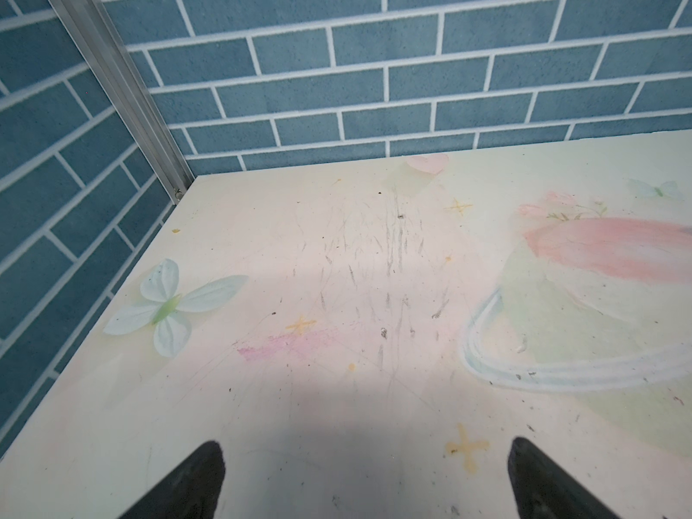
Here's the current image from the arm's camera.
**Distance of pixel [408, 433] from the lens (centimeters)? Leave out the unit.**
16.4

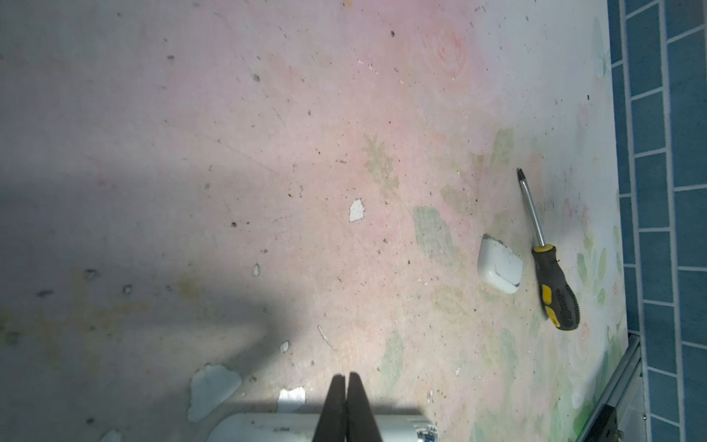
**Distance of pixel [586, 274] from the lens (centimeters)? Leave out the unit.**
33.0

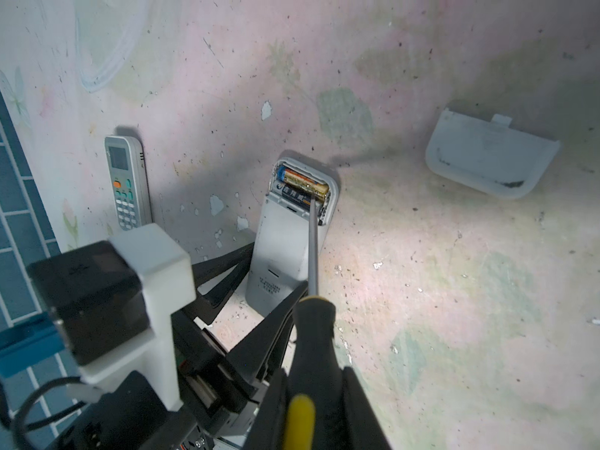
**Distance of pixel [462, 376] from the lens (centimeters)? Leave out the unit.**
16.2

